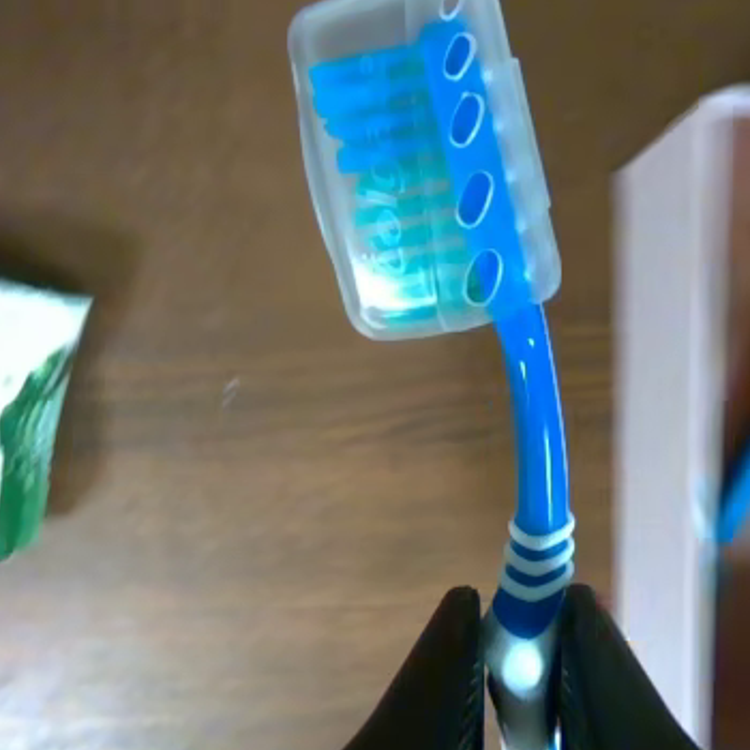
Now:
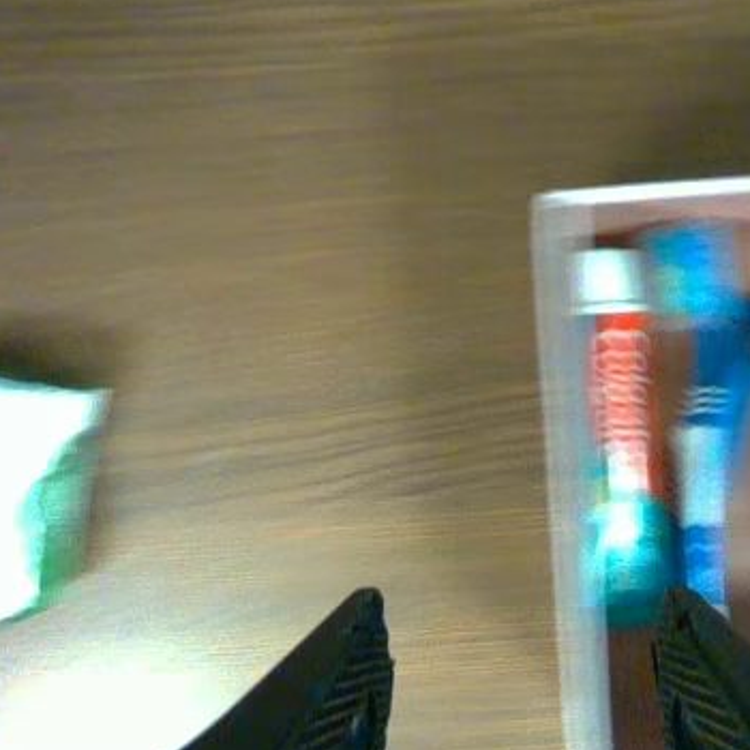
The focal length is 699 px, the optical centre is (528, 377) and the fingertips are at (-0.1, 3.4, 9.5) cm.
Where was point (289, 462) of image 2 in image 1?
[307, 398]
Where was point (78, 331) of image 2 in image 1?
[63, 229]
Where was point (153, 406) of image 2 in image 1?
[146, 325]
